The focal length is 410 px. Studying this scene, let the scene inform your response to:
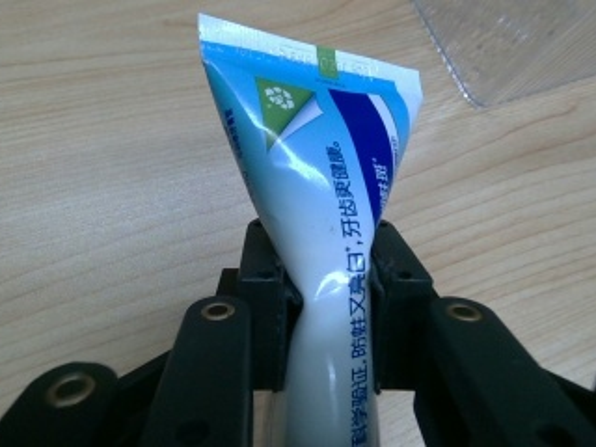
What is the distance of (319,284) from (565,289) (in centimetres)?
15.6

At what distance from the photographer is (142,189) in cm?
16.4

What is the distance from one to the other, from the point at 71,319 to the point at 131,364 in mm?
28

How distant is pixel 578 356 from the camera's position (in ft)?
0.574

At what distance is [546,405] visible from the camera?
52mm

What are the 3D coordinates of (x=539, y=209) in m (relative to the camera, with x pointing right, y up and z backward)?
(0.113, 0.007, -0.194)

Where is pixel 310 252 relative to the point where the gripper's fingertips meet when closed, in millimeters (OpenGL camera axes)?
(-2, 2, 36)

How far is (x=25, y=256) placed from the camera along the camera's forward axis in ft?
0.488

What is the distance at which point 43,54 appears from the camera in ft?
0.574

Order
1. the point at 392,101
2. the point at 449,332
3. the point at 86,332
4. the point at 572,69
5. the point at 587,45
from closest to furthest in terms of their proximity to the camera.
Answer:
the point at 449,332 < the point at 392,101 < the point at 86,332 < the point at 587,45 < the point at 572,69

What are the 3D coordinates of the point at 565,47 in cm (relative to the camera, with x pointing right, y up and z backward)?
(10.8, 7.1, -16.9)

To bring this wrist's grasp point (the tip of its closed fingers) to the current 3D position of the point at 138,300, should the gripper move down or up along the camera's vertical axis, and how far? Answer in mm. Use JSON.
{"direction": "down", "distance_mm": 22}

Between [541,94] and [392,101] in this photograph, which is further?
[541,94]

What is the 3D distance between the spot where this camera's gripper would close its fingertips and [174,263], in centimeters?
6.9

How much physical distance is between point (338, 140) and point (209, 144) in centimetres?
10.7

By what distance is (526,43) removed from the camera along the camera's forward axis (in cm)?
16.7

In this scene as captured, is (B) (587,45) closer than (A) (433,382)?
No

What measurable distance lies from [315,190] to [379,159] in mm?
16

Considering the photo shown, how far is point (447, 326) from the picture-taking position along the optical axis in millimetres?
68

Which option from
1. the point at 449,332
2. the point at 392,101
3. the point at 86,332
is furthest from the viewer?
the point at 86,332

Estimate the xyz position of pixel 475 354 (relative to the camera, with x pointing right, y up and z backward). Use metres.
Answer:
(0.026, -0.020, -0.061)

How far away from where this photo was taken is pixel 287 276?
0.081m

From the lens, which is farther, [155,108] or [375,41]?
[375,41]

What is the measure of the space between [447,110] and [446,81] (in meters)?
0.018

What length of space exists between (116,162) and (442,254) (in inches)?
5.69

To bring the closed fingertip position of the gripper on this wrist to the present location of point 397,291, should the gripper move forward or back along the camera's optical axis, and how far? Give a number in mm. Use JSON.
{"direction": "back", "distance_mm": 37}

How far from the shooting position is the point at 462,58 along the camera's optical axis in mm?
201
